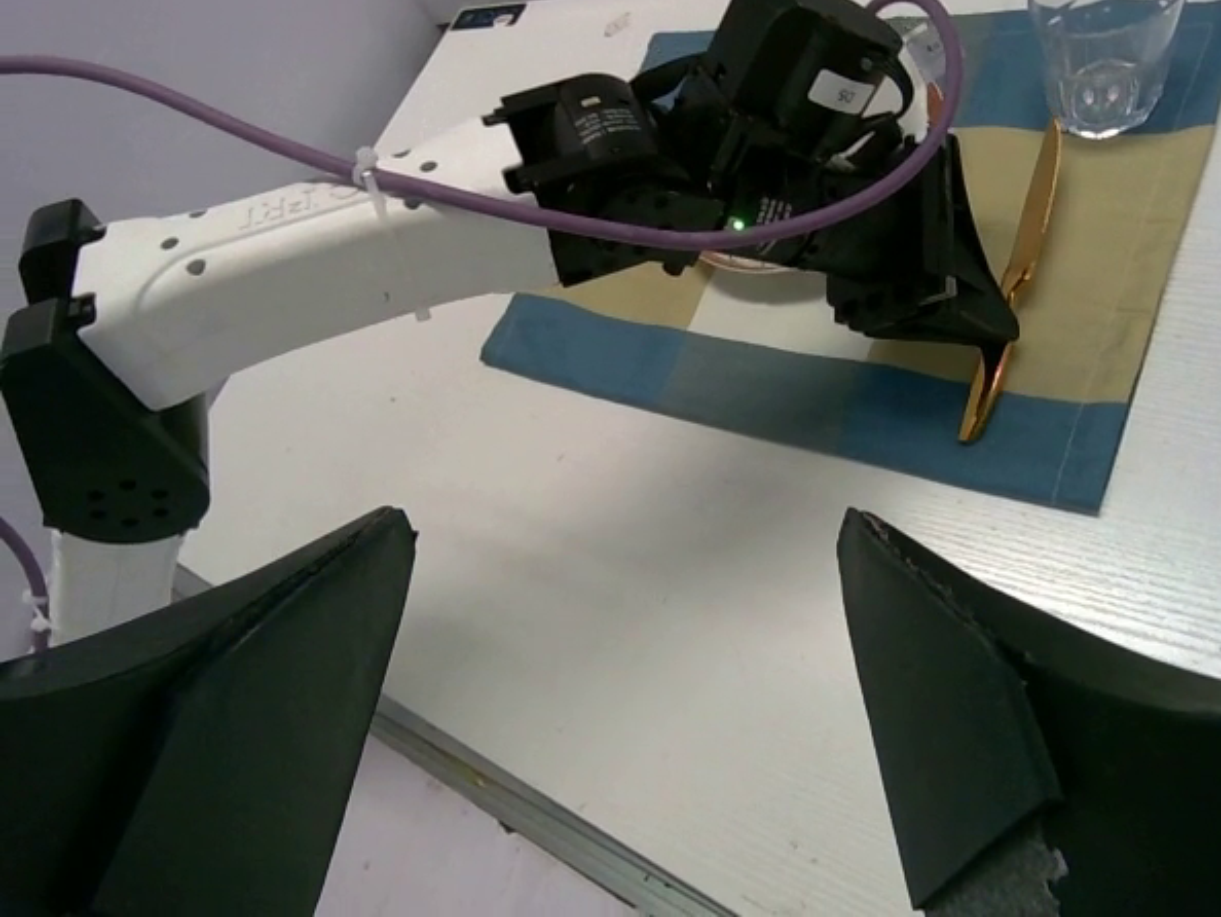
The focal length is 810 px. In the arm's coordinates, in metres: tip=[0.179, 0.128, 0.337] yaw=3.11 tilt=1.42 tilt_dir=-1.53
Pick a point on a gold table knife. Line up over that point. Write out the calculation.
Gold table knife: pixel (989, 381)
Spot straight below the gripper: (922, 760)
Error right in the picture ≈ 0.071 m
Error up in the picture ≈ 0.200 m
Picture right, in the arm's axes = (cos(yaw), sin(yaw)) = (cos(3.11), sin(3.11)) = (-1.000, 0.032)
Picture up, in the arm's axes = (-sin(yaw), cos(yaw)) = (-0.032, -1.000)
Move = error right × picture right + error up × picture up = 0.071 × (-1.000, 0.032) + 0.200 × (-0.032, -1.000) = (-0.077, -0.198) m
Target = tip + move = (0.179, 0.128) + (-0.077, -0.198) = (0.102, -0.070) m
Length of the move = √((-0.077)² + (-0.198)²) = 0.212 m
Already lined up (within 0.02 m)? 0.212 ≥ 0.02, so no
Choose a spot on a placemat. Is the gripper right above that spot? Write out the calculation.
Placemat: pixel (724, 350)
Spot straight below the gripper: (922, 760)
Error right in the picture ≈ -0.093 m
Error up in the picture ≈ 0.274 m
Picture right, in the arm's axes = (cos(yaw), sin(yaw)) = (cos(3.11), sin(3.11)) = (-1.000, 0.032)
Picture up, in the arm's axes = (-sin(yaw), cos(yaw)) = (-0.032, -1.000)
Move = error right × picture right + error up × picture up = -0.093 × (-1.000, 0.032) + 0.274 × (-0.032, -1.000) = (0.084, -0.277) m
Target = tip + move = (0.179, 0.128) + (0.084, -0.277) = (0.263, -0.149) m
Length of the move = √(0.084² + (-0.277)²) = 0.289 m
Lined up (within 0.02 m)? 0.289 ≥ 0.02, so no
